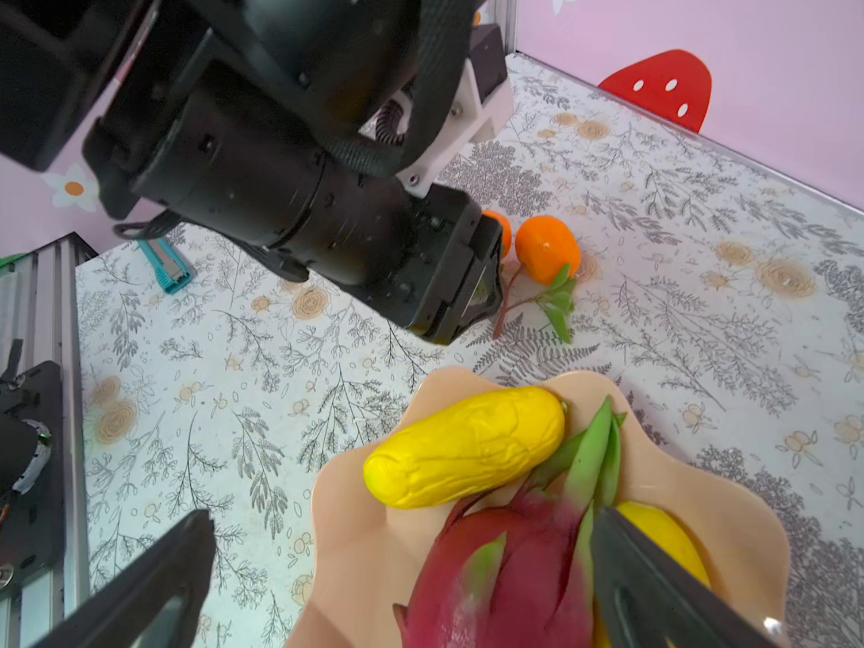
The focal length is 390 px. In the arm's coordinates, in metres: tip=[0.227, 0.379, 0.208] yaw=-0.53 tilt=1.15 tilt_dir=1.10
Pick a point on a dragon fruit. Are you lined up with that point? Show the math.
Dragon fruit: pixel (507, 572)
Going straight down, the gripper lands at: (430, 586)
Offset right in the picture ~ 0.037 m
Offset up in the picture ~ 0.003 m
Picture right, in the arm's axes = (cos(yaw), sin(yaw)) = (cos(-0.53), sin(-0.53)) = (0.863, -0.506)
Picture up, in the arm's axes = (-sin(yaw), cos(yaw)) = (0.506, 0.863)
Move = offset right * picture right + offset up * picture up = 0.037 * (0.863, -0.506) + 0.003 * (0.506, 0.863) = (0.033, -0.016) m
Target = tip + move = (0.227, 0.379) + (0.033, -0.016) = (0.260, 0.363) m
Length of the move = sqrt(0.033**2 + (-0.016)**2) = 0.037 m
Lined up (within 0.02 m)? 0.037 >= 0.02, so no
